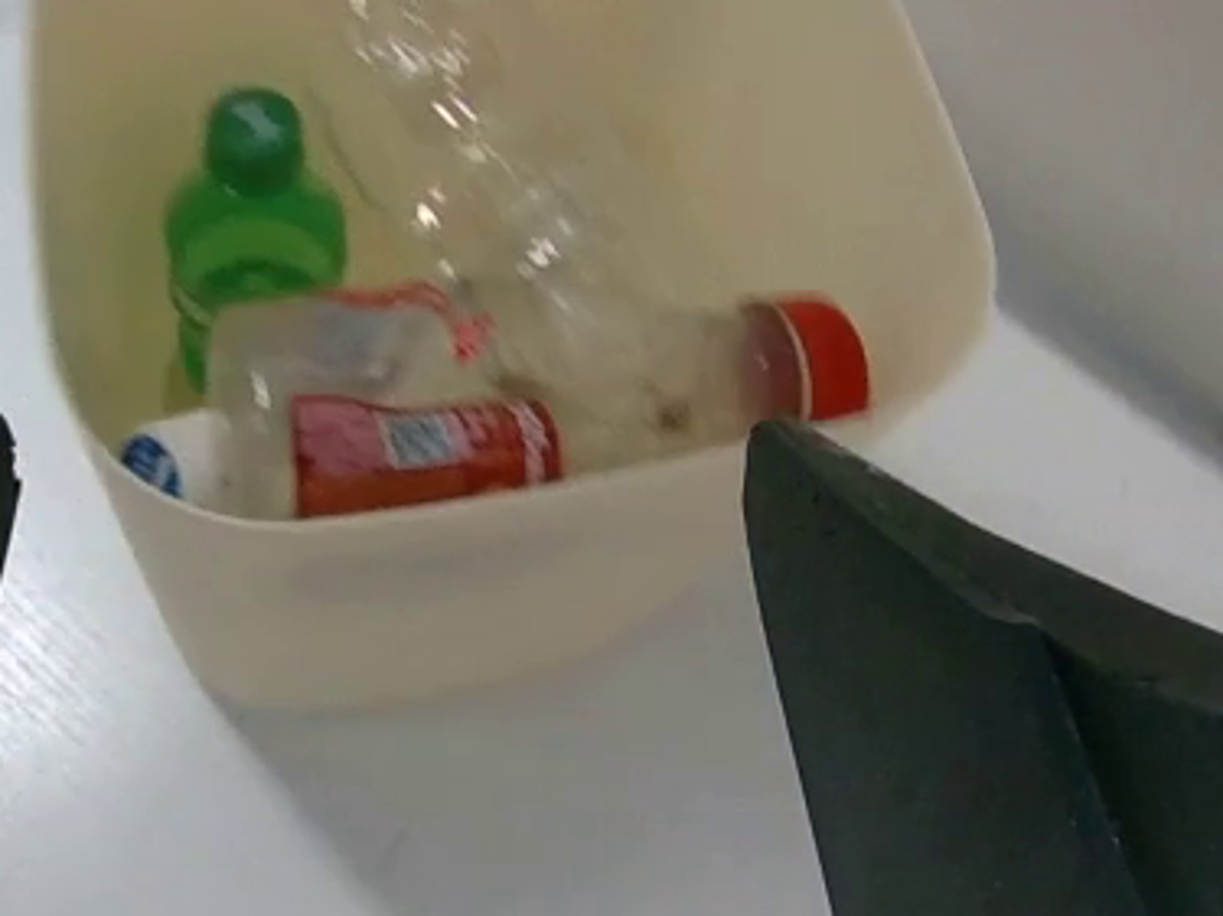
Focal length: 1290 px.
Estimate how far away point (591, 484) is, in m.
0.24
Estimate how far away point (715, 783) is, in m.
0.47
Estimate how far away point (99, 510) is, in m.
0.49
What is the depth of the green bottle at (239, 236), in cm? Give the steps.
Actual size ≈ 5.8 cm
Opposite edges: (168, 244), (343, 225)
Size in the image = √((343 − 168)² + (244 − 225)²) = 176 px
Distance = focal length × actual size ÷ size in the image = 1290 × 5.8 ÷ 176 = 42.5 cm
